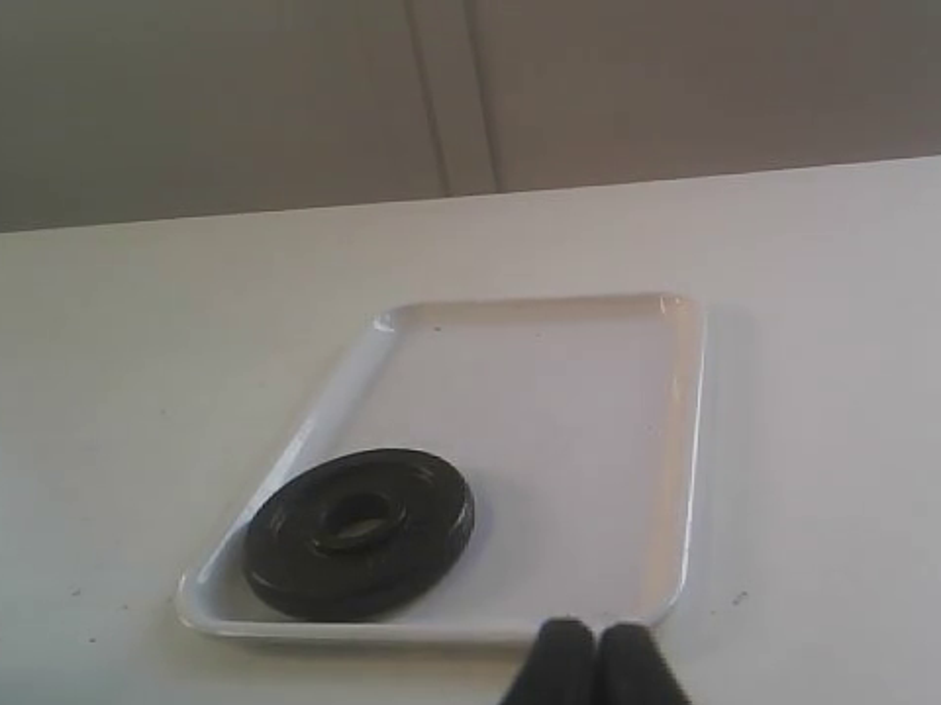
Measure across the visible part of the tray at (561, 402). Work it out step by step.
True size ≈ 19.8 cm
Edges: (269, 469), (693, 469)
Apparent size = 693 - 269 = 424 px
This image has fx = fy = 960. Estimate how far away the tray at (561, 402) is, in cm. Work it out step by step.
Distance from the camera = focal length · true size / apparent size = 960 · 19.8 / 424 = 44.8 cm
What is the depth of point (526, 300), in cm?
55.6
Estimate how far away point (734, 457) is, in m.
0.419
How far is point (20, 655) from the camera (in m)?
0.380
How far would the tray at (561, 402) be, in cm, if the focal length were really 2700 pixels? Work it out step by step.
Distance from the camera = focal length · true size / apparent size = 2700 · 19.8 / 424 = 126.1 cm
